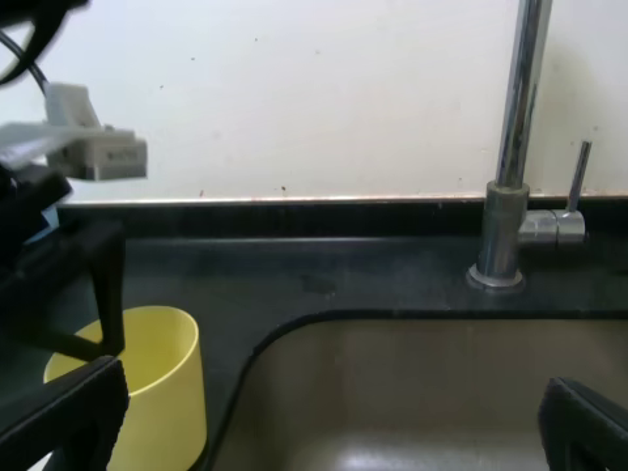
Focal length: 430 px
[request] I'd like the distance from the camera to the spot at x=442, y=268. (Unit: centimetres) Tell me briefly.
[reply] That's 45 cm.
[request] The spot at x=315, y=444 — depth, in centimetres? Tell me briefly.
[reply] Somewhere near 42 cm.
[request] Can you tell if the spot at x=63, y=139 is more than 55 cm away from the camera? Write 1 for yes and 0 for no.
[reply] 0
